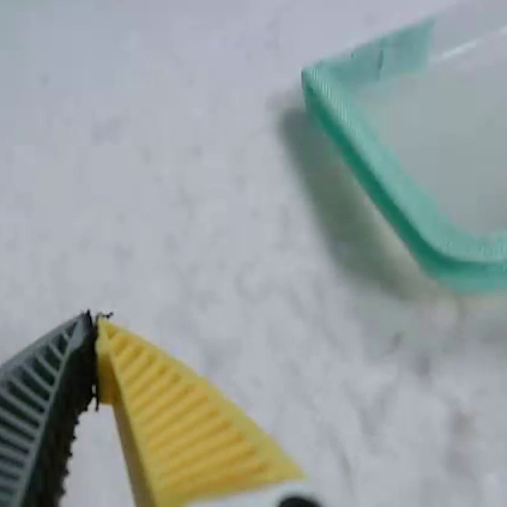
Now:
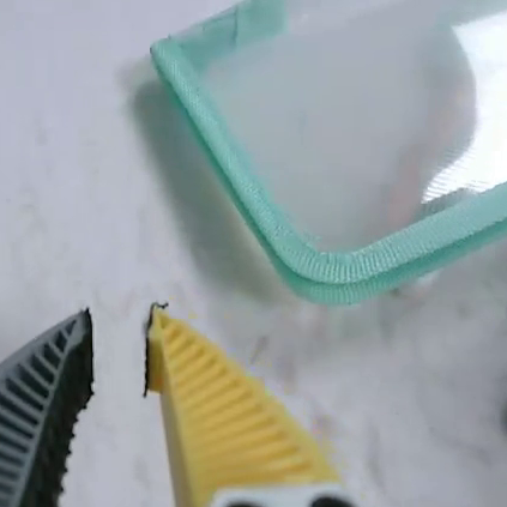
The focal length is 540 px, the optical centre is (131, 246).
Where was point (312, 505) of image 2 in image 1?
on the gripper
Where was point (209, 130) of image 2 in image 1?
[355, 135]
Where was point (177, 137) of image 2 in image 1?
[320, 149]
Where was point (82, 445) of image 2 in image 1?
hidden
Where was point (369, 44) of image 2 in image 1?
out of view
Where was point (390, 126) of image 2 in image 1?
out of view
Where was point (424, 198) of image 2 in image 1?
out of view
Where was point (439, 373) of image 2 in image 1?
out of view
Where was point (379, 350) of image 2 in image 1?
out of view
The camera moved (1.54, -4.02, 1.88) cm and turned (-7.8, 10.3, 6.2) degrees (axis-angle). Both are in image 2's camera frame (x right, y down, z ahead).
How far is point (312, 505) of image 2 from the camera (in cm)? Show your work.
Match in image 1: it moves with the camera, so can't triangulate
Depth by eye: about 7.6 cm
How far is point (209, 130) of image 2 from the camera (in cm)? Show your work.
Match in image 1: (355, 135)
Lens distortion: small
Without the rotation = (355, 135) rotated by (7.8, -10.3, -6.2) degrees = (238, 46)
Shift in y = 46 - 130 = -84 px
Pixels from centre = 46 - 246 = -200 px
Depth = (focal length * move down - pixels from centre * move ahead) / shift = (540 * (-4.02) - (-200) * 1.88) / (-84) = (-2170.8 - (-376)) / (-84) = -1794.8 / (-84) = 21.4 cm
